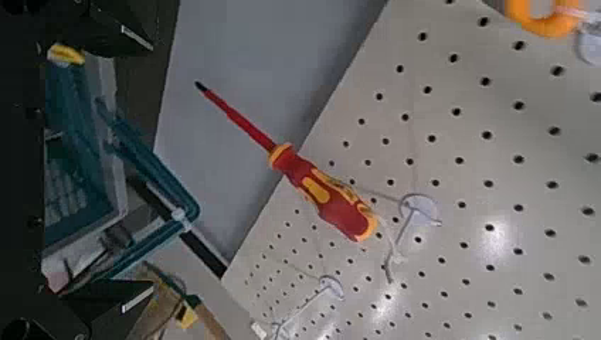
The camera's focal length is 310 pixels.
<question>Point (301, 48) closer than 20 cm to the lens?</question>
<answer>Nope</answer>
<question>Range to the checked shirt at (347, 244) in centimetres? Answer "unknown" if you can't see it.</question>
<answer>unknown</answer>
